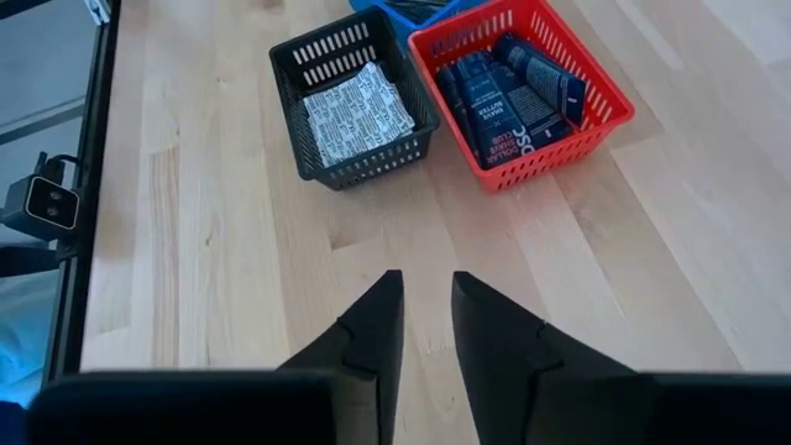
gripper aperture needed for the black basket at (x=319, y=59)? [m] 0.112 meters
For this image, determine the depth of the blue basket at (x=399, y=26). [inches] 13.8 inches
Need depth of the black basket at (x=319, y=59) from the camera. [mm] 382 millimeters
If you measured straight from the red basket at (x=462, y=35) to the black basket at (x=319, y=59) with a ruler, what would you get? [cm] 13.7 centimeters
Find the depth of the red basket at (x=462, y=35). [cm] 34.1 centimeters
